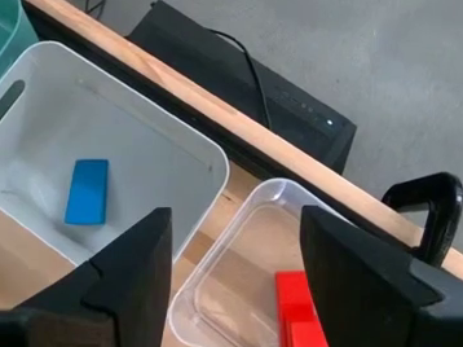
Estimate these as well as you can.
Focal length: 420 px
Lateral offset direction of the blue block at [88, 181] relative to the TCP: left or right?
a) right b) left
b) left
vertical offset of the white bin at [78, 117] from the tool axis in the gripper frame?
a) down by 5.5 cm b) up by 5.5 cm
a) down by 5.5 cm
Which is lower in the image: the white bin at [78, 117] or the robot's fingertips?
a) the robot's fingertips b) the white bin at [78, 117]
a) the robot's fingertips
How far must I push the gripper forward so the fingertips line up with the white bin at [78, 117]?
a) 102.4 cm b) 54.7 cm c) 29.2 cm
c) 29.2 cm
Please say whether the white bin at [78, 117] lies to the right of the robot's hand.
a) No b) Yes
a) No
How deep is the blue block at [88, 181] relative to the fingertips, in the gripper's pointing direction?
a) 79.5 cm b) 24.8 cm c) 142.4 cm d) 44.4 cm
b) 24.8 cm
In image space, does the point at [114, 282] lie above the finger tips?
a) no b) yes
a) no
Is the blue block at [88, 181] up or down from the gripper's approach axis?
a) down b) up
a) down
